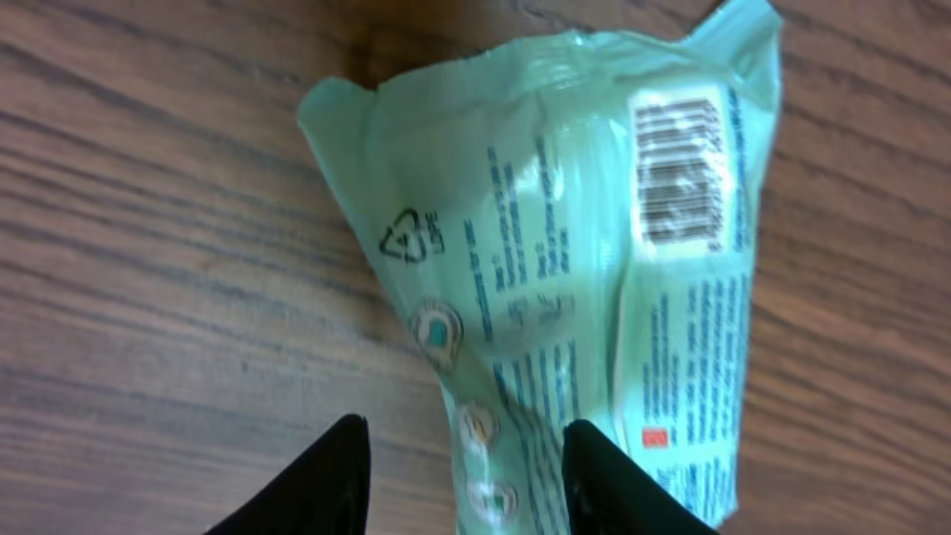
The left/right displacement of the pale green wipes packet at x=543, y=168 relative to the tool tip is 1.3 cm to the right.
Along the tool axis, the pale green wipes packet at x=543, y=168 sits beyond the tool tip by 1.6 cm.
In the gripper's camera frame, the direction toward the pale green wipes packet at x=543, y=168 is up.
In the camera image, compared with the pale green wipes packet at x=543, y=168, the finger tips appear lower.
